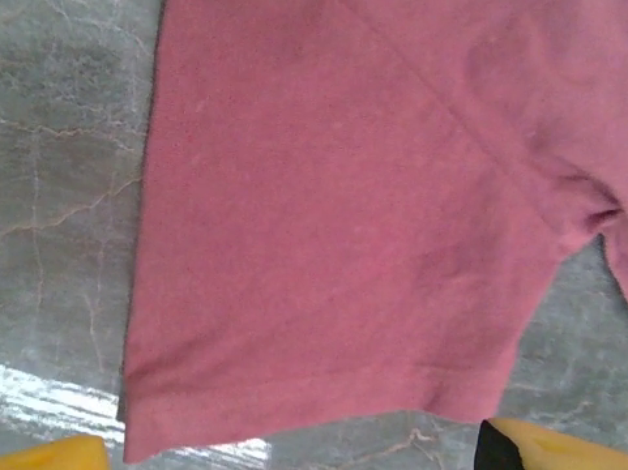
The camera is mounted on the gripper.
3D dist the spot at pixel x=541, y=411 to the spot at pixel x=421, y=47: 18.5 cm
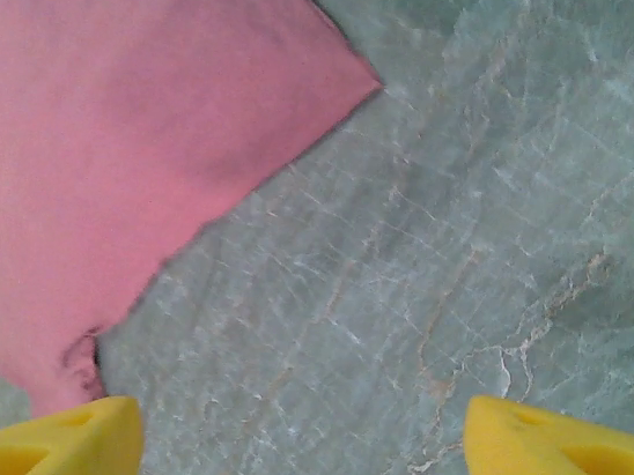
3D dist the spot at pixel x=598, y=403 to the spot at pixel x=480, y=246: 7.3 cm
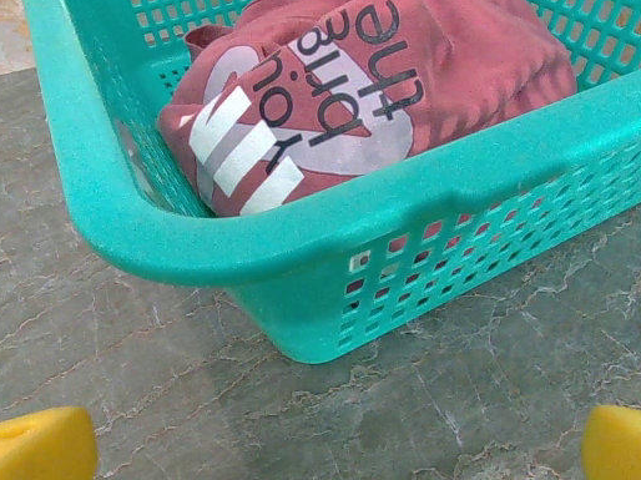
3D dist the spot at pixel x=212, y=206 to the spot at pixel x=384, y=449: 10.9 cm
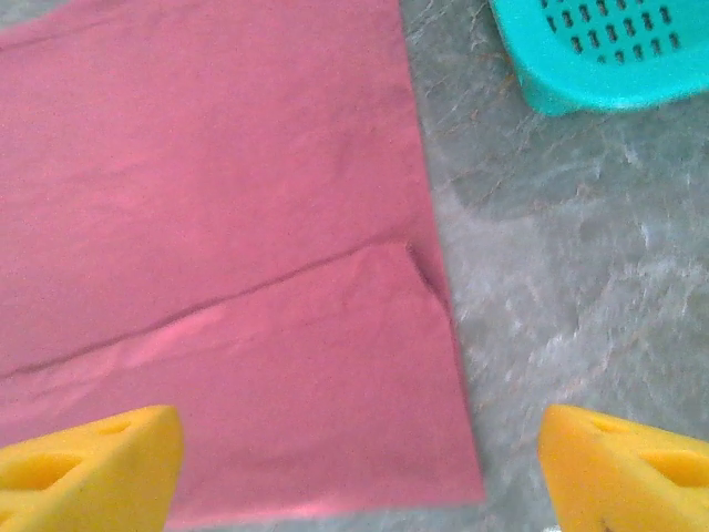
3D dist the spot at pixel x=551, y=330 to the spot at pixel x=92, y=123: 29.7 cm
